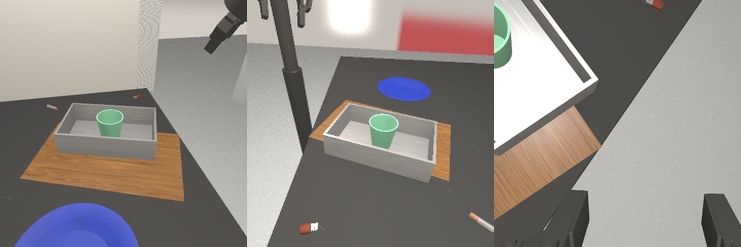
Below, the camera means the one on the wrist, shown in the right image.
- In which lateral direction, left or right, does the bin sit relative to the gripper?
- left
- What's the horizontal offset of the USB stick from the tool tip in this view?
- right: 0.5 inches
